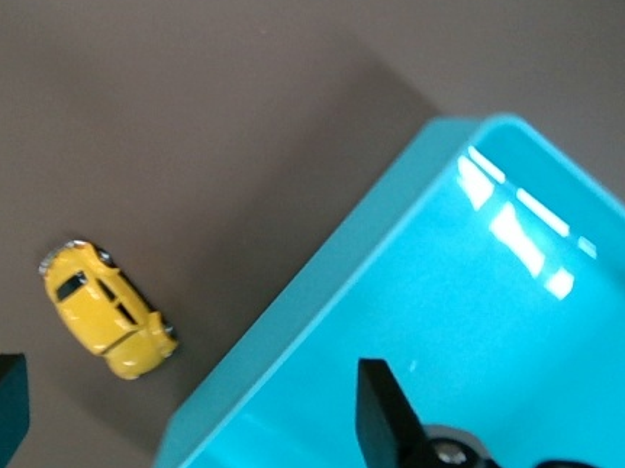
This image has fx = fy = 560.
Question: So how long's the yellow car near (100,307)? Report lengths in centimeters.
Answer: It's about 10.7 cm long.

